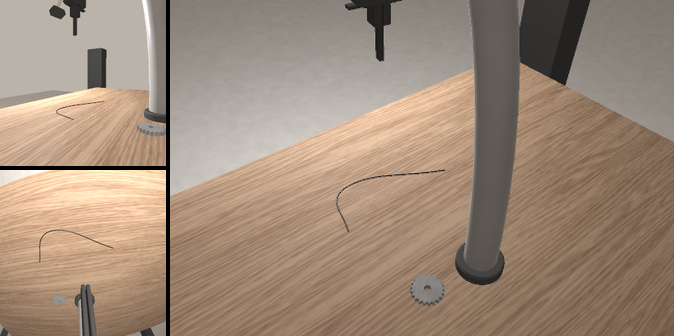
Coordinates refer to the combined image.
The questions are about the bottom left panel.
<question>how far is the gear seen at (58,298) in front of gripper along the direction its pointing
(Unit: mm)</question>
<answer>266 millimeters</answer>
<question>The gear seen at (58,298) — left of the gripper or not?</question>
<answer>yes</answer>
